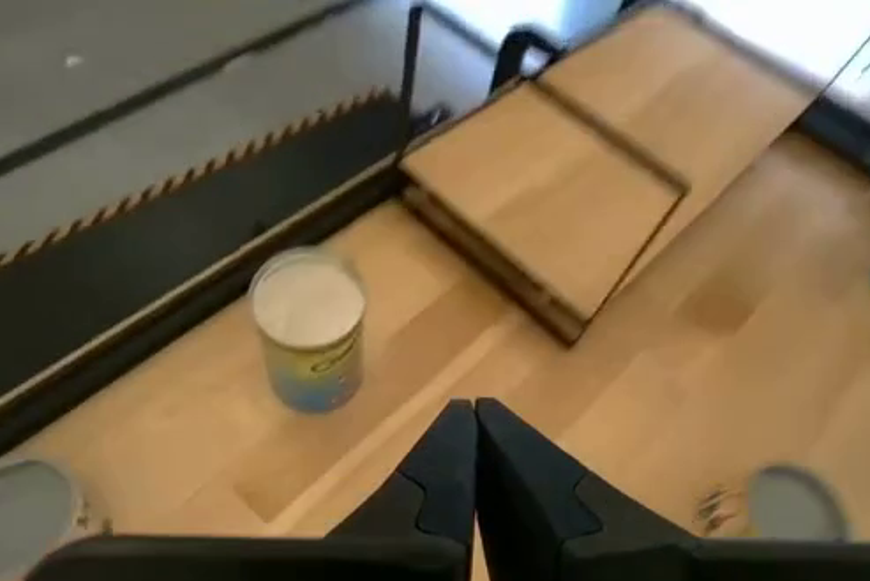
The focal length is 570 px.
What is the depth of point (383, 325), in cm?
44.0
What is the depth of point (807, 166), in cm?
59.2
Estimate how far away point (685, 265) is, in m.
0.505
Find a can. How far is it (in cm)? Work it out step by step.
Position in the image: (309, 297)
Edge pixels: (258, 330), (360, 330)
Apparent size = 360 - 258 = 102 px
Real size ≈ 5.7 cm
Distance = focal length × real size / apparent size = 570 × 5.7 / 102 = 31.9 cm
